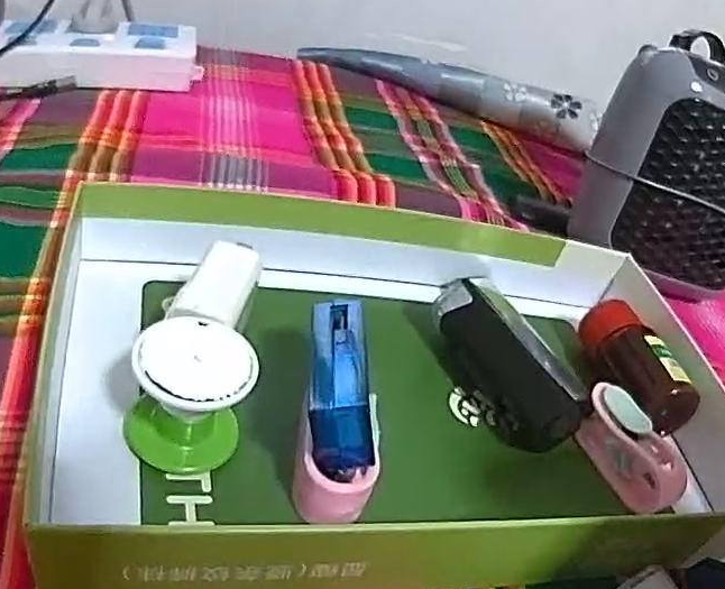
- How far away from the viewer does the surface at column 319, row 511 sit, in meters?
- Approximately 0.177 m.
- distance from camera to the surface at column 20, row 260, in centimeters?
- Approximately 24.3 cm.
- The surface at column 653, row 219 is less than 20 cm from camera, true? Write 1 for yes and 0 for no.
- 0
